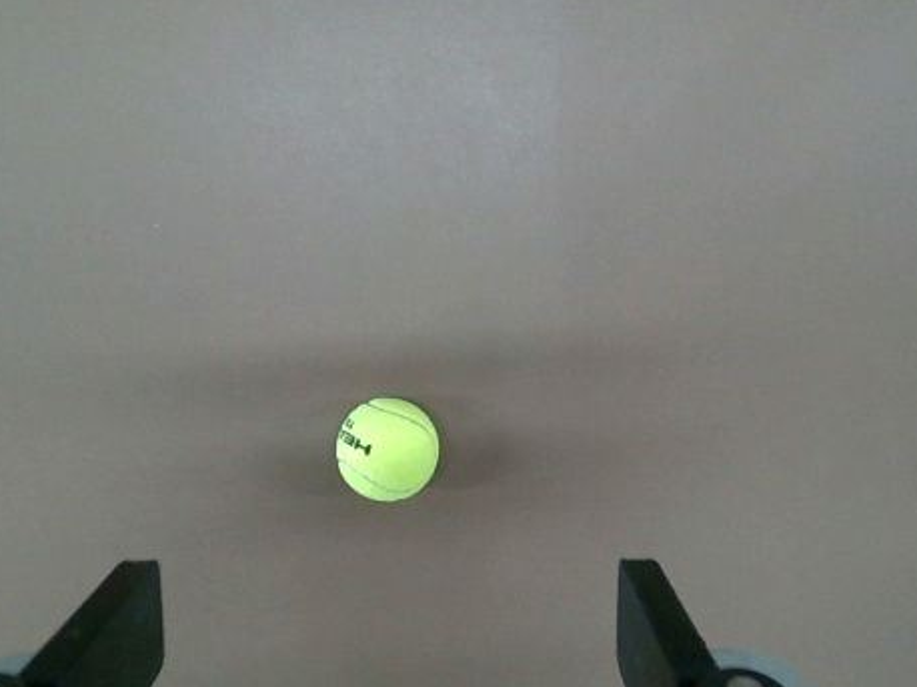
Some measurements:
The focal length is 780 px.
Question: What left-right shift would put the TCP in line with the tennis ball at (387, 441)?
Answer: Left by 2.3 cm

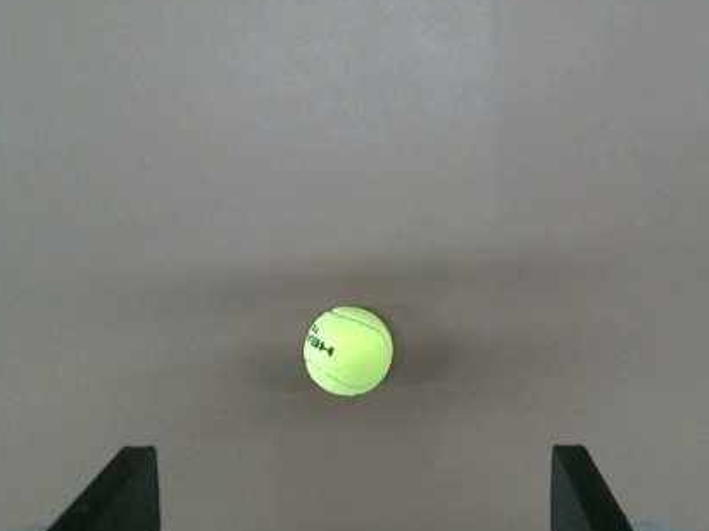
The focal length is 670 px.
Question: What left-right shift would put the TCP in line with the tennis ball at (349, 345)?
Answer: Left by 2.5 cm

